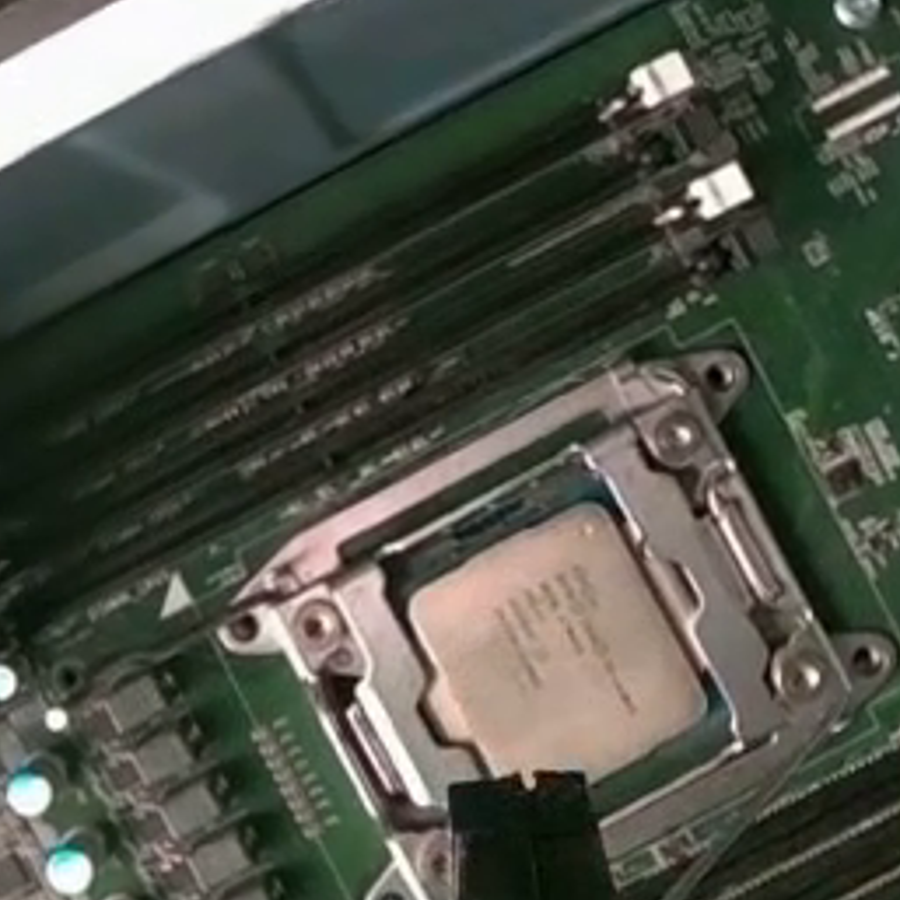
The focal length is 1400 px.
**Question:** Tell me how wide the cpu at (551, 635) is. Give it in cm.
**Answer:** About 4.4 cm, judging by the image.

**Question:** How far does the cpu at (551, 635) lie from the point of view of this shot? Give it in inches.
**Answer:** Approximately 9.3 in.

